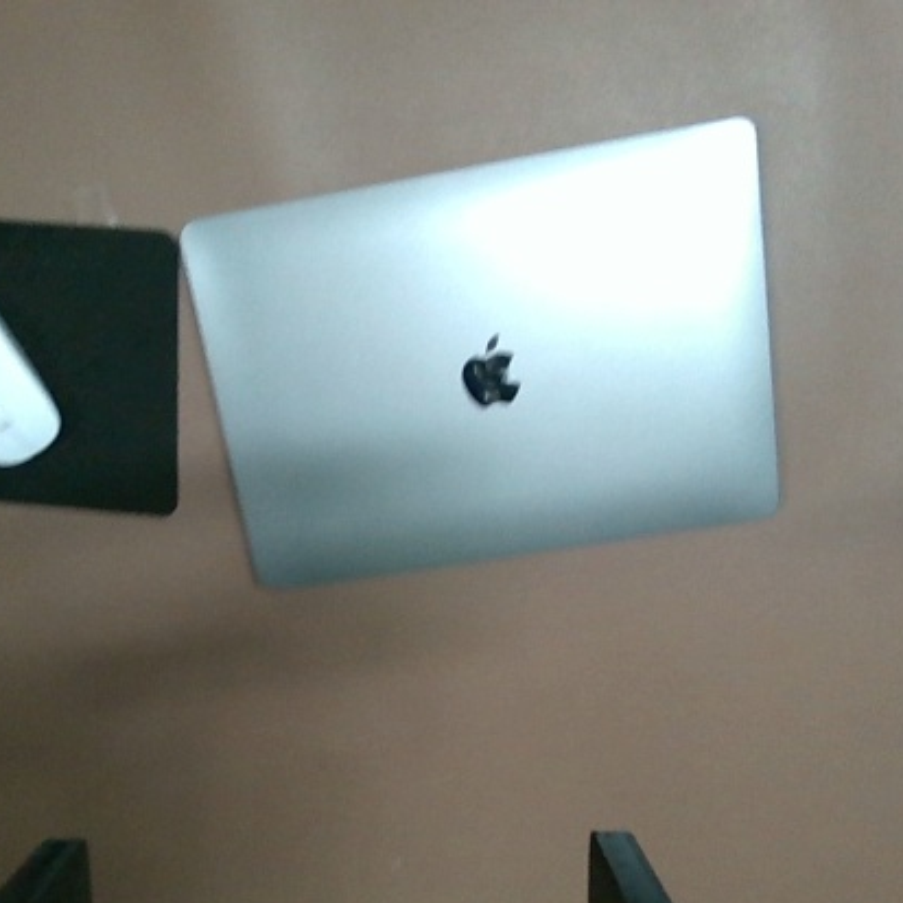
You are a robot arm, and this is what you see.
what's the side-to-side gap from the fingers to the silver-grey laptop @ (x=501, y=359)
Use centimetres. right: 6.6 centimetres
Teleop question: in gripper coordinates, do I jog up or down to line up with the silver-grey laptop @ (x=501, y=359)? up
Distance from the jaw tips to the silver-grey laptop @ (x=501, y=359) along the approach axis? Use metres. about 0.311 metres
